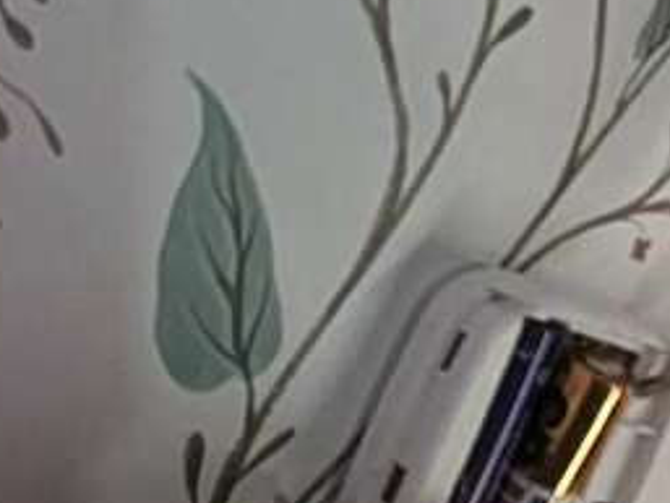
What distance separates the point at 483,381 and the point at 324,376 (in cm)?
1.8

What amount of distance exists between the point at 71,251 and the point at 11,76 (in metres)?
0.017

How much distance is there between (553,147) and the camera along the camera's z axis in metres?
0.109

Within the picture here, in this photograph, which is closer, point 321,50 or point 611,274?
point 321,50

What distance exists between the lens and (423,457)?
3.69 inches

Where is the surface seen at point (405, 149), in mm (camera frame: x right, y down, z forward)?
(8, -11, 98)

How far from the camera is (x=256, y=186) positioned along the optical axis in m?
0.090

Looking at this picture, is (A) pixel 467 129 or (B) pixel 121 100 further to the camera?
(A) pixel 467 129

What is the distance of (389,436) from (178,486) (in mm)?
24

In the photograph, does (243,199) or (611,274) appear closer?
(243,199)

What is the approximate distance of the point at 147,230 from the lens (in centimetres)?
8.5

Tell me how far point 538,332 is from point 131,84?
50mm

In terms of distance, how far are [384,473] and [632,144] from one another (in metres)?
0.056

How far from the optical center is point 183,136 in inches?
3.32

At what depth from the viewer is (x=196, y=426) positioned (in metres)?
0.093

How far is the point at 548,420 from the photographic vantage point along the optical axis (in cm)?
9.9

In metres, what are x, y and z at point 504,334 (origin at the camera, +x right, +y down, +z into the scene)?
(0.018, 0.009, 0.094)

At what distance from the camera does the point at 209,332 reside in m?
0.091

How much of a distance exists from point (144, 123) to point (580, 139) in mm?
58

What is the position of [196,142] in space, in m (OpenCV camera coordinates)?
(-0.013, -0.010, 0.085)

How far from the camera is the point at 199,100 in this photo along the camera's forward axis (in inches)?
3.31
